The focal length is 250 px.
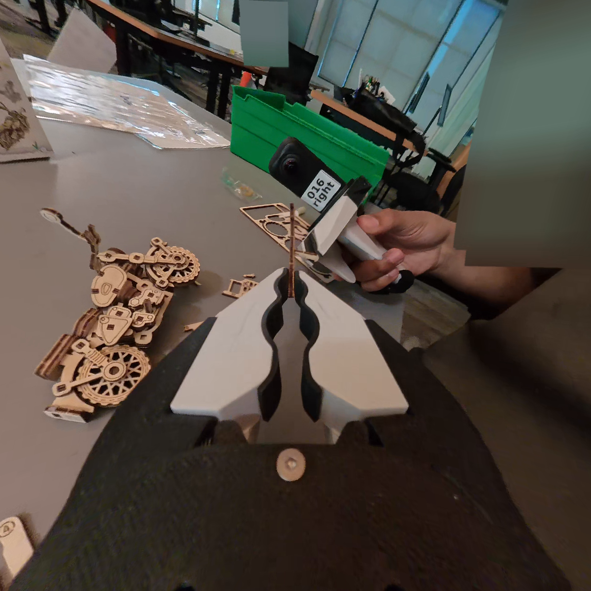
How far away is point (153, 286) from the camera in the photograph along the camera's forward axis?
6.82 inches

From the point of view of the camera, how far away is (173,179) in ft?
1.112

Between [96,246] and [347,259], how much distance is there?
0.207 m

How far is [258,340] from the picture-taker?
0.085m

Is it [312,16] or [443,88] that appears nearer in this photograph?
[312,16]

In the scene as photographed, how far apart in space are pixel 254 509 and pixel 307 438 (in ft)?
0.455

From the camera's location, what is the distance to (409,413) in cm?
6.4

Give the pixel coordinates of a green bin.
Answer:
[287,134]

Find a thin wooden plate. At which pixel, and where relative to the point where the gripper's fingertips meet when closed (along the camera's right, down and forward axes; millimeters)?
(291, 246), offset (-3, -18, 10)

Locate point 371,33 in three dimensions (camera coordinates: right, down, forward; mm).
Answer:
(1500, -5160, 4882)

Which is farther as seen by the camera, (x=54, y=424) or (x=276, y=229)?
(x=276, y=229)

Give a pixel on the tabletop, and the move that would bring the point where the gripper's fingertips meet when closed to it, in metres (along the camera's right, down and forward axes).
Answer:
(134, 191), offset (-0.188, -0.106, 0.137)

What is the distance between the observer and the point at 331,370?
7.5cm

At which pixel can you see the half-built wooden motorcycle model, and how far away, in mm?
(118, 316), 146 mm

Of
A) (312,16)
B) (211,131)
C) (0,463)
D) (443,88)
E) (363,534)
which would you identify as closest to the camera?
(363,534)

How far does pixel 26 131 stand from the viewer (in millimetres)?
251

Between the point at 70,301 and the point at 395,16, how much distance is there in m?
7.169

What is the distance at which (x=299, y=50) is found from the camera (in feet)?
8.150

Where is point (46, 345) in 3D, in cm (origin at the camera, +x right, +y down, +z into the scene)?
(-15.2, 3.1, 15.1)

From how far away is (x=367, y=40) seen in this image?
195.35 inches

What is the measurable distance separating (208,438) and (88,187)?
32.2 centimetres
